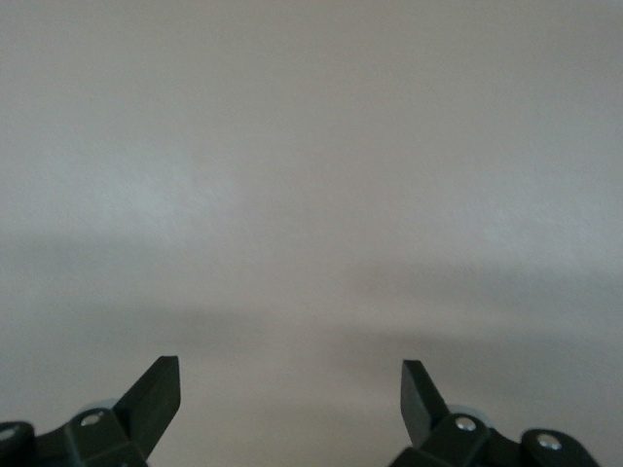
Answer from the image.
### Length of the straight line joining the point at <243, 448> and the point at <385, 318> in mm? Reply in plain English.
171mm or so.

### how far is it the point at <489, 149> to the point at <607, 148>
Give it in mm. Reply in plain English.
It's about 100mm.

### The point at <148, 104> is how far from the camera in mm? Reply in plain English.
Around 336mm.

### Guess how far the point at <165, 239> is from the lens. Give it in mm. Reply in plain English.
Close to 336mm.

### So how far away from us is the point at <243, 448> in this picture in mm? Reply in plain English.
Maybe 333mm.

